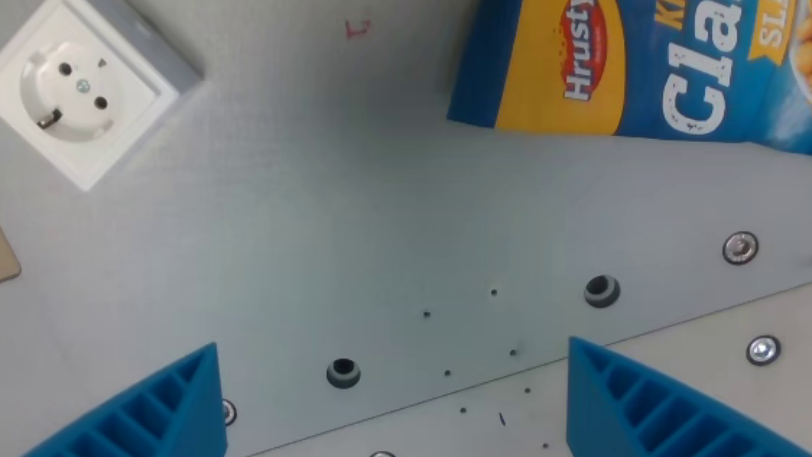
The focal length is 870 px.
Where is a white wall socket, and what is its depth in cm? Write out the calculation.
Position in the image: (87, 78)
Endpoints: (26, 140), (142, 19)
Size in the image = √((142 - 26)² + (140 - 19)²) = 168 px
Physical size ≈ 7.2 cm
Depth = focal length × physical size / size in the image = 870 × 7.2 / 168 = 37.3 cm
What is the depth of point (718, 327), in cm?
46.1
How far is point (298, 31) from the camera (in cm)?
39.4
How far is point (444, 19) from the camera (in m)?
0.393
